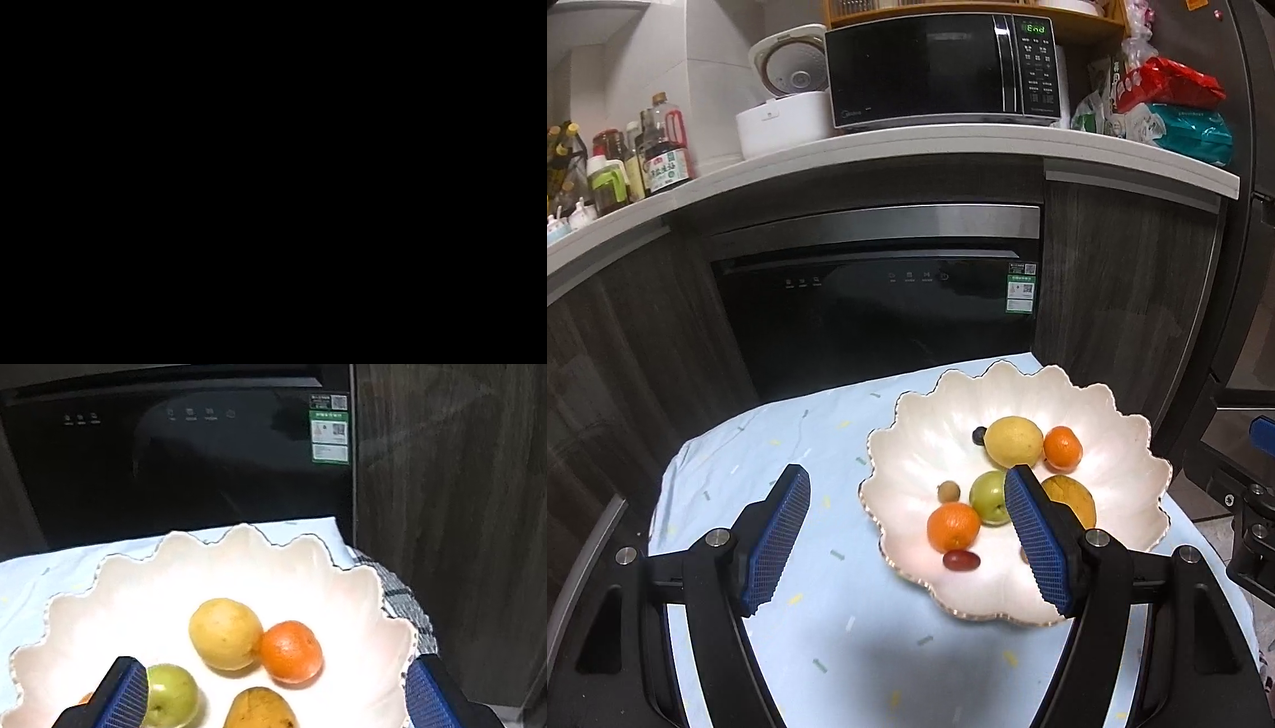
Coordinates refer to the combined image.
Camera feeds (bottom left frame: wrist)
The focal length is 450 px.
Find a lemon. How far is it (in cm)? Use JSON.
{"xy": [226, 632], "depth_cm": 30.9}
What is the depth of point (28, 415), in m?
0.62
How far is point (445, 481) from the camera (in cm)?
48.5
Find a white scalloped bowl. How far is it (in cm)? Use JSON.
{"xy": [342, 593], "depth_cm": 33.7}
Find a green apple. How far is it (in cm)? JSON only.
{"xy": [172, 695], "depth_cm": 27.9}
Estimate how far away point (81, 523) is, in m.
0.73
